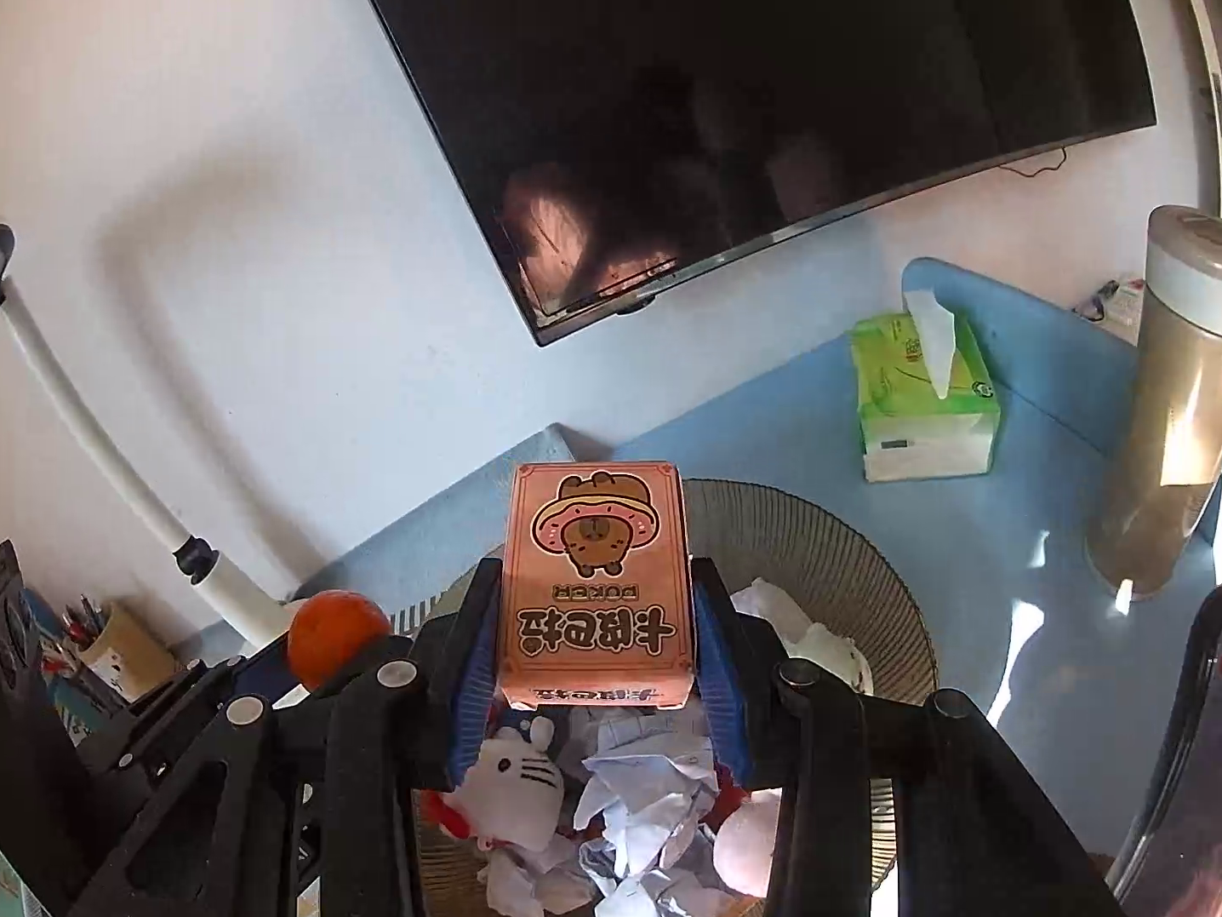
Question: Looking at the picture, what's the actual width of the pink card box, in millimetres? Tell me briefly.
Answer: That'd be about 41 mm.

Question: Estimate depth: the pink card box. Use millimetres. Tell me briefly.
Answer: Roughly 108 mm.

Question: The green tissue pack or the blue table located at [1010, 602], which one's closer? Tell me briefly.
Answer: Looks like the blue table.

